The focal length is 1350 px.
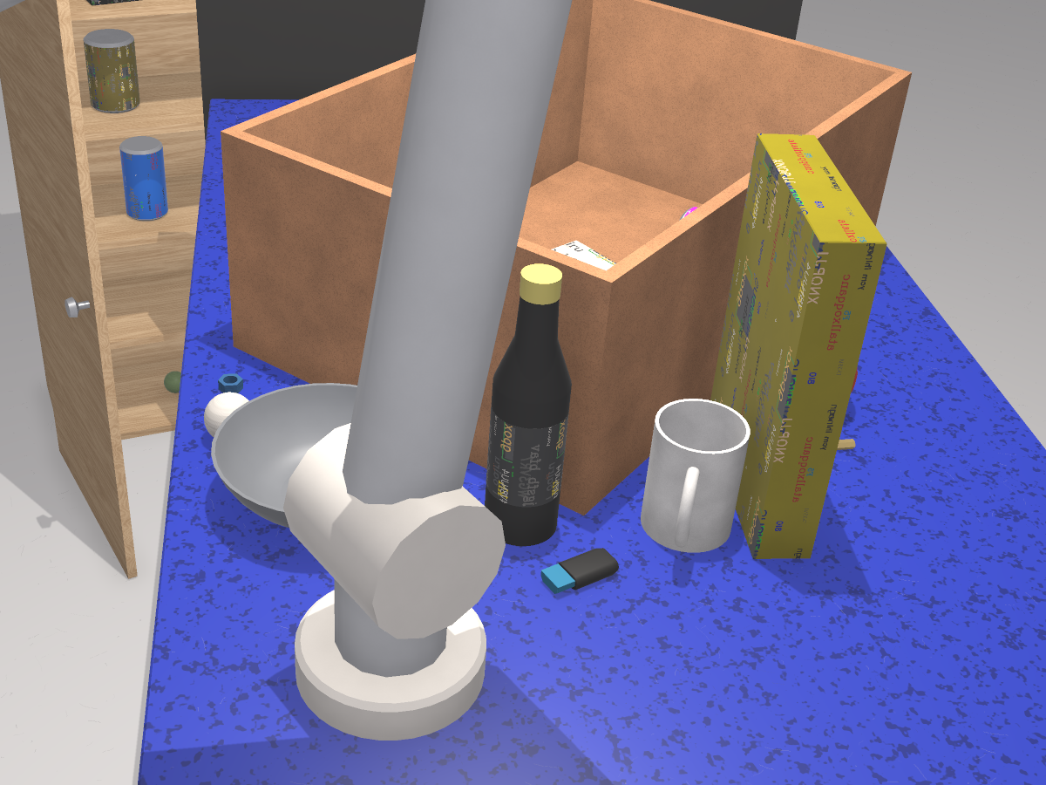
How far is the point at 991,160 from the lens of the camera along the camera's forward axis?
3.615 m

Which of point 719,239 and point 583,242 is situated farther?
point 583,242

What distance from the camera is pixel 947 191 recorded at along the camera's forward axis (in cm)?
342.7

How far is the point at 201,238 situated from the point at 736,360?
0.642m

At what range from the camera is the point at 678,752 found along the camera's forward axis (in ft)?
3.000

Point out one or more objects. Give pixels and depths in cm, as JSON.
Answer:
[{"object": "nut", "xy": [230, 383], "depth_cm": 124.1}, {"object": "plug", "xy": [580, 570], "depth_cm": 104.2}]

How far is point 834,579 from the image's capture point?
107.3 centimetres

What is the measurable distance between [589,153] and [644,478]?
2.095ft

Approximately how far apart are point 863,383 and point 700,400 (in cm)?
29.3

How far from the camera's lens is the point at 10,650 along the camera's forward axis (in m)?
1.905

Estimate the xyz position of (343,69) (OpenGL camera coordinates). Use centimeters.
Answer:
(-23.8, 42.9, -179.9)

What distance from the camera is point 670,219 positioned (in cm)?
158.2

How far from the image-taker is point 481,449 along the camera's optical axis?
1.156 metres

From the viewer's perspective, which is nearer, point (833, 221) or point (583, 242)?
point (833, 221)

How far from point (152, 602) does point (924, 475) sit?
123.3cm

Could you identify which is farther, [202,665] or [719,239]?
[719,239]

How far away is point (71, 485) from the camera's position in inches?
87.30

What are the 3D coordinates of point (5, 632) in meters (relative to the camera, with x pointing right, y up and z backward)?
(-0.738, -0.343, -1.933)
